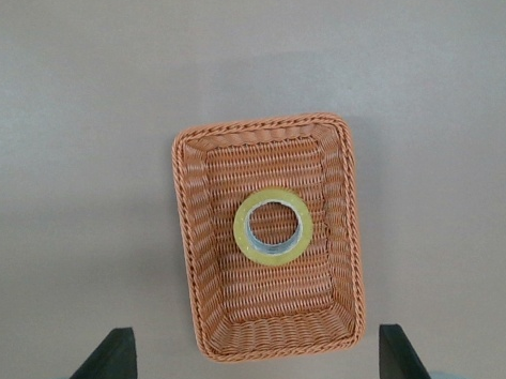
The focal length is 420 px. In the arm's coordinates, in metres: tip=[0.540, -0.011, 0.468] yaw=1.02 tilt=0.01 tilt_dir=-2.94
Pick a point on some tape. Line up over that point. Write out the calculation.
Tape: at (272, 255)
Going straight down, the gripper lands at: (276, 191)
Offset right in the image ≈ -0.006 m
Offset up in the image ≈ -0.091 m
Image right, in the arm's axes = (cos(yaw), sin(yaw)) = (cos(1.02), sin(1.02)) = (0.523, 0.852)
Image up, in the arm's axes = (-sin(yaw), cos(yaw)) = (-0.852, 0.523)
Move = offset right × image right + offset up × image up = -0.006 × (0.523, 0.852) + (-0.091) × (-0.852, 0.523) = (0.074, -0.053) m
Goal = tip + move = (0.540, -0.011) + (0.074, -0.053) = (0.614, -0.064) m
Distance to move = √(0.074² + (-0.053)²) = 0.091 m
Lined up before moving (within 0.02 m)? 0.091 ≥ 0.02, so no
